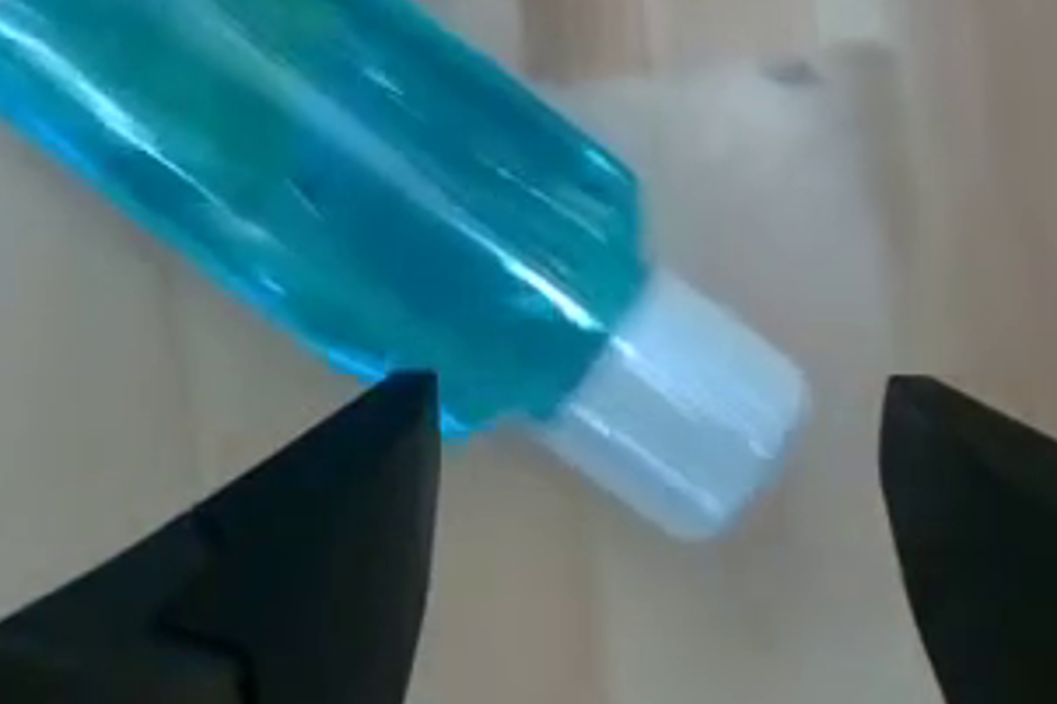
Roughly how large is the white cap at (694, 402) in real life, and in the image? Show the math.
Actual size ≈ 2.2 cm
Edge pixels: (624, 497), (747, 331)
Size in the image = √((747 - 624)² + (497 - 331)²) = 207 px
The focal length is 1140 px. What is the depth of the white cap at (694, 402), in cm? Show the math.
Depth = focal length × actual size / size in the image = 1140 × 2.2 / 207 = 12.1 cm
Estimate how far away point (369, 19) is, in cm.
11.5
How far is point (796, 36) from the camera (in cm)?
13.4
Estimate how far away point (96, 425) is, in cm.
12.6
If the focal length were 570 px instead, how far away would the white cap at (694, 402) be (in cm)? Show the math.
Depth = focal length × actual size / size in the image = 570 × 2.2 / 207 = 6.1 cm
